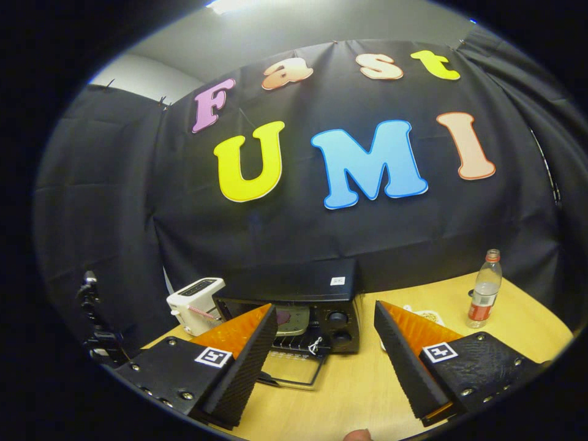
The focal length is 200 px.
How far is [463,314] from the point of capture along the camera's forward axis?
0.29 meters

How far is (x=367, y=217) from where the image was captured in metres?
0.57

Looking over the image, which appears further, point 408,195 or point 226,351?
point 408,195

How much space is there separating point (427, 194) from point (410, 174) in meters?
0.09

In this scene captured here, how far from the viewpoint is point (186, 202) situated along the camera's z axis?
0.81 m

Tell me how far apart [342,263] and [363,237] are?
0.473 ft

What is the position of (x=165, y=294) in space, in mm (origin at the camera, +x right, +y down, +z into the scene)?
(-783, 480, 904)

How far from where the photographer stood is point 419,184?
0.50 meters

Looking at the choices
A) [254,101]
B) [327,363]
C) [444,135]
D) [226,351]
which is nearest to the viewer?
[226,351]

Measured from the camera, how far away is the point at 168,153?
842mm

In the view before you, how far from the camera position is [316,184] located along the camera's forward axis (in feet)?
2.01

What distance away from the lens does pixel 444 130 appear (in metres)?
0.44

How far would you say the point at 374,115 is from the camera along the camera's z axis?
52.4 centimetres

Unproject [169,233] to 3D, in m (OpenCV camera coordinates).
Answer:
(-0.647, 0.070, 0.870)

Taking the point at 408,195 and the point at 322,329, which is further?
the point at 408,195

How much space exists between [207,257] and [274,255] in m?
0.34

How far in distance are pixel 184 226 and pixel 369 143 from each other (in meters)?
0.86
